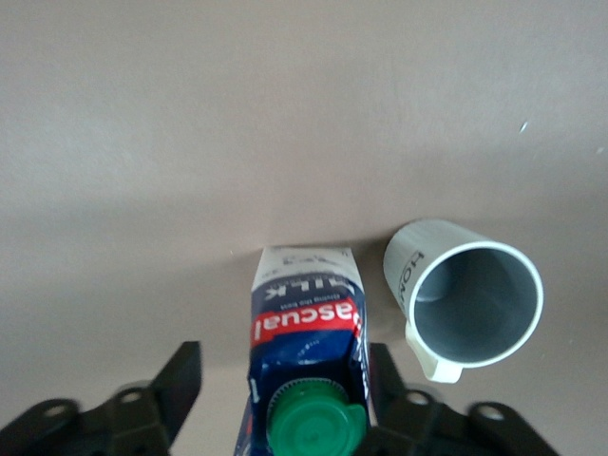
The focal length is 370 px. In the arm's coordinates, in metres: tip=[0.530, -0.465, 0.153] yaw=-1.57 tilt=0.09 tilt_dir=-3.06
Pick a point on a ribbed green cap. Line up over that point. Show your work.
Ribbed green cap: pixel (313, 422)
Where the gripper would land: (283, 371)
Error right in the image ≈ 0.012 m
Error up in the image ≈ 0.005 m, after correcting for the viewing angle (in raw pixels, the point is below the landing spot)
Image right, in the arm's axes = (cos(yaw), sin(yaw)) = (cos(-1.57), sin(-1.57)) = (0.001, -1.000)
Image up, in the arm's axes = (-sin(yaw), cos(yaw)) = (1.000, 0.001)
Move = error right * image right + error up * image up = 0.012 * (0.001, -1.000) + 0.005 * (1.000, 0.001) = (0.005, -0.012) m
Target = tip + move = (0.530, -0.465) + (0.005, -0.012) = (0.535, -0.477) m
Distance to move = sqrt(0.005^2 + (-0.012)^2) = 0.013 m
Lined up before the move (within 0.02 m)? 0.013 < 0.02, so yes
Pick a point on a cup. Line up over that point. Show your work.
Cup: pixel (467, 290)
Where the gripper would land: (283, 371)
Error right in the image ≈ 0.143 m
Error up in the image ≈ -0.013 m, after correcting for the viewing angle (in raw pixels, the point is above the landing spot)
Image right, in the arm's axes = (cos(yaw), sin(yaw)) = (cos(-1.57), sin(-1.57)) = (0.001, -1.000)
Image up, in the arm's axes = (-sin(yaw), cos(yaw)) = (1.000, 0.001)
Move = error right * image right + error up * image up = 0.143 * (0.001, -1.000) + (-0.013) * (1.000, 0.001) = (-0.013, -0.143) m
Target = tip + move = (0.530, -0.465) + (-0.013, -0.143) = (0.517, -0.608) m
Distance to move = sqrt((-0.013)^2 + (-0.143)^2) = 0.144 m
Lined up before the move (within 0.02 m)? 0.144 >= 0.02, so no
